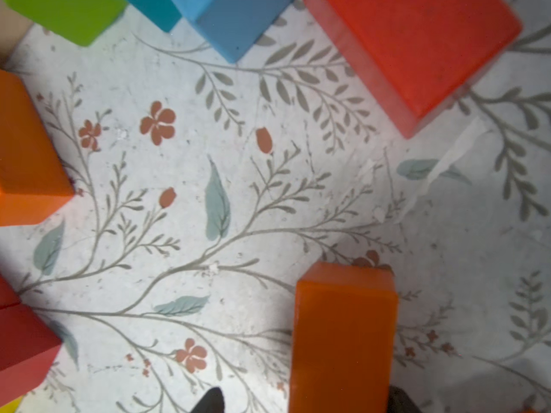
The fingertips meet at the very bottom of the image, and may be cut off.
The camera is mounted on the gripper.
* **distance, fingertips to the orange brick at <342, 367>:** 22mm.
